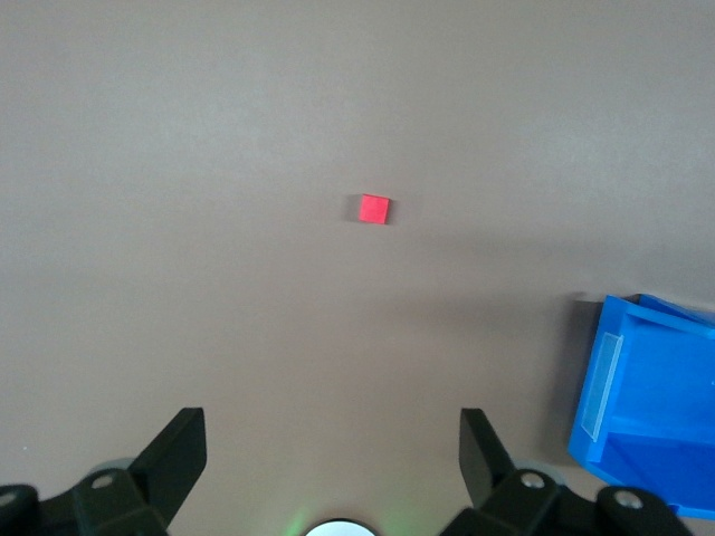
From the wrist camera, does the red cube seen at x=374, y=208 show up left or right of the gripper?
I'd say right.
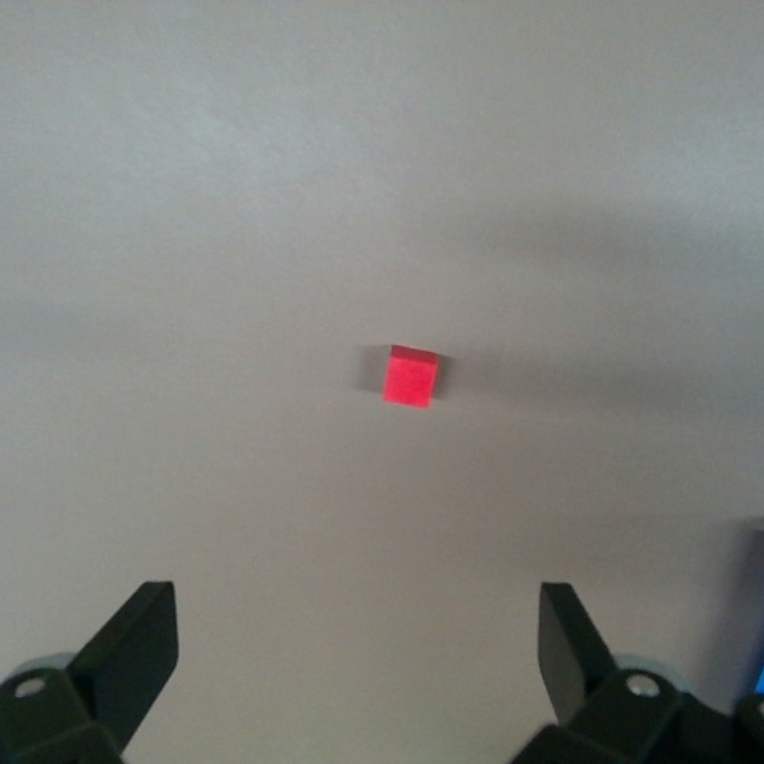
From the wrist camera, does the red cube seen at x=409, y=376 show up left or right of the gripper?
I'd say right.
